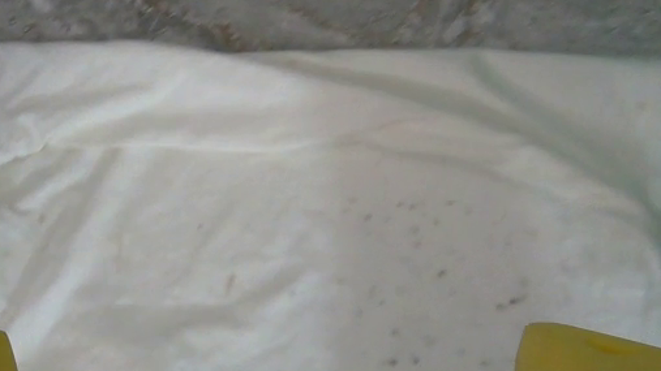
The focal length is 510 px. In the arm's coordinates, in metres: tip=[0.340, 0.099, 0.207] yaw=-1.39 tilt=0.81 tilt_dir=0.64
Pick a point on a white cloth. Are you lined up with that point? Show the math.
White cloth: pixel (274, 237)
Going straight down, the gripper lands at: (422, 314)
Gap right in the image ≈ -0.080 m
Gap up in the image ≈ 0.045 m
Image right, in the arm's axes = (cos(yaw), sin(yaw)) = (cos(-1.39), sin(-1.39)) = (0.180, -0.984)
Image up, in the arm's axes = (-sin(yaw), cos(yaw)) = (0.984, 0.180)
Move = gap right · image right + gap up · image up = -0.080 · (0.180, -0.984) + 0.045 · (0.984, 0.180) = (0.030, 0.087) m
New position = tip + move = (0.340, 0.099) + (0.030, 0.087) = (0.370, 0.186) m
Length of the move = √(0.030² + 0.087²) = 0.092 m
Lined up (within 0.02 m)? 0.092 ≥ 0.02, so no
